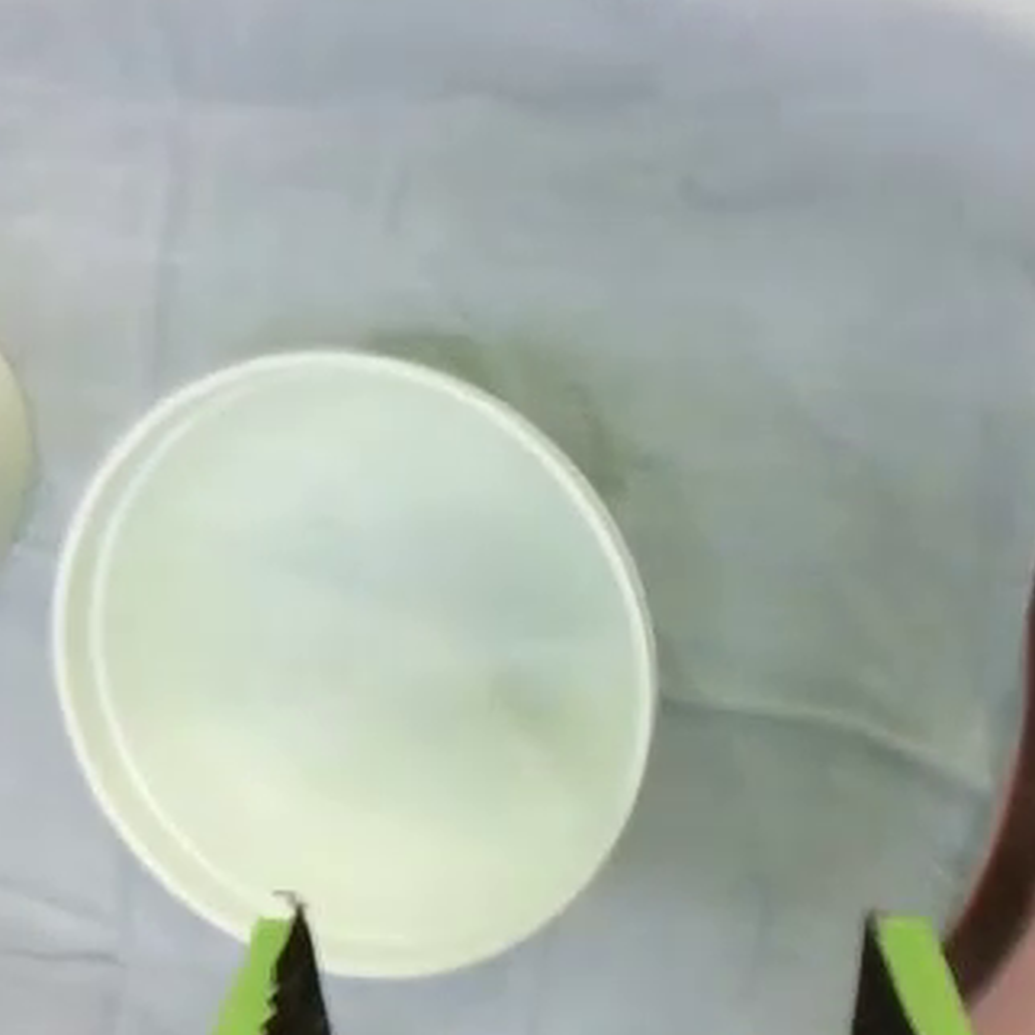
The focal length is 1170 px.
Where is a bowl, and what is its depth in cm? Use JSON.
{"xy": [355, 660], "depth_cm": 24.7}
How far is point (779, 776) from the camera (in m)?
0.236
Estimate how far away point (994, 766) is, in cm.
20.7
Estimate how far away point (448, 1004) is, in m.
0.267
